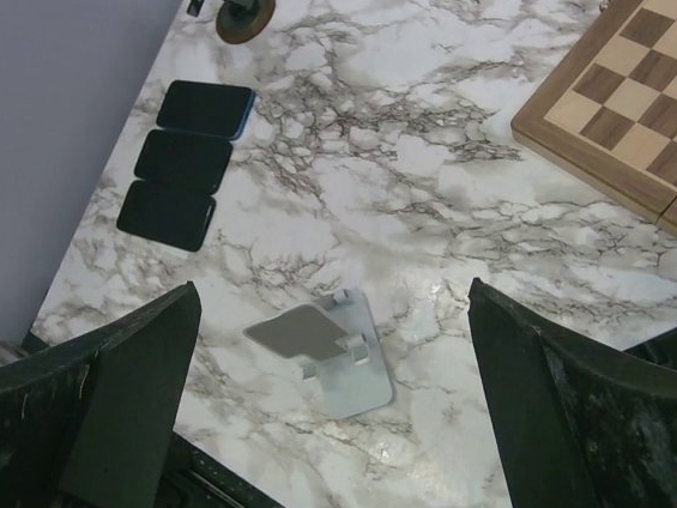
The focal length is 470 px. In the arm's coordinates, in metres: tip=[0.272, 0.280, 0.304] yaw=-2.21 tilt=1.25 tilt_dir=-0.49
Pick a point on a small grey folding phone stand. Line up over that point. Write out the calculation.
Small grey folding phone stand: at (328, 336)
Going straight down, the gripper lands at: (480, 363)
Gap right in the picture ≈ -0.106 m
Gap up in the picture ≈ 0.020 m
Picture right, in the arm's axes = (cos(yaw), sin(yaw)) = (cos(-2.21), sin(-2.21)) = (-0.597, -0.803)
Picture up, in the arm's axes = (-sin(yaw), cos(yaw)) = (0.803, -0.597)
Move = gap right × picture right + gap up × picture up = -0.106 × (-0.597, -0.803) + 0.020 × (0.803, -0.597) = (0.079, 0.073) m
Target = tip + move = (0.272, 0.280) + (0.079, 0.073) = (0.351, 0.353) m
Distance to move = √(0.079² + 0.073²) = 0.108 m
Lined up already (within 0.02 m)? 0.108 ≥ 0.02, so no
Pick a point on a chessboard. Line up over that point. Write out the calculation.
Chessboard: at (632, 114)
Going straight down, the gripper lands at: (480, 363)
Gap right in the picture ≈ 0.145 m
Gap up in the picture ≈ 0.187 m
Picture right, in the arm's axes = (cos(yaw), sin(yaw)) = (cos(-2.21), sin(-2.21)) = (-0.597, -0.803)
Picture up, in the arm's axes = (-sin(yaw), cos(yaw)) = (0.803, -0.597)
Move = gap right × picture right + gap up × picture up = 0.145 × (-0.597, -0.803) + 0.187 × (0.803, -0.597) = (0.064, -0.228) m
Target = tip + move = (0.272, 0.280) + (0.064, -0.228) = (0.336, 0.052) m
Distance to move = √(0.064² + (-0.228)²) = 0.237 m
Lined up already (within 0.02 m)? 0.237 ≥ 0.02, so no
